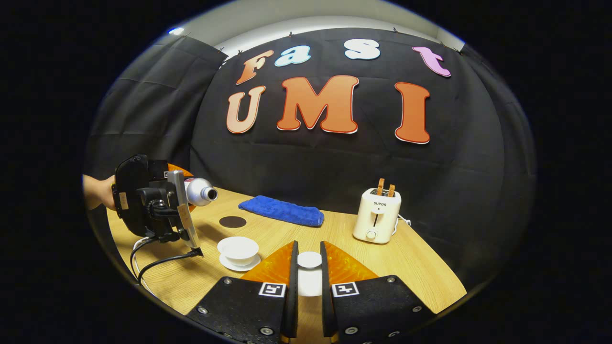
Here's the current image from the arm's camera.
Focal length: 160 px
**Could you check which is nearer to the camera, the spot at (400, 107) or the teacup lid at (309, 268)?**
The teacup lid at (309, 268)

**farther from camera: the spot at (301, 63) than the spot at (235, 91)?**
Nope

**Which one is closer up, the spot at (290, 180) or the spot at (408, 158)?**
The spot at (408, 158)

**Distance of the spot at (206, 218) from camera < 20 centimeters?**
Nope

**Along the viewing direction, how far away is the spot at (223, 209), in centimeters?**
55.3 centimeters

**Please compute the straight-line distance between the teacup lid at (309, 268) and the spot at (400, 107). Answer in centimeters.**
60.6 centimeters

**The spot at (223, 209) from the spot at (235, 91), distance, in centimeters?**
83.7 centimeters

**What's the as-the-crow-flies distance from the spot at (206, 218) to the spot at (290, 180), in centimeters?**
40.6 centimeters

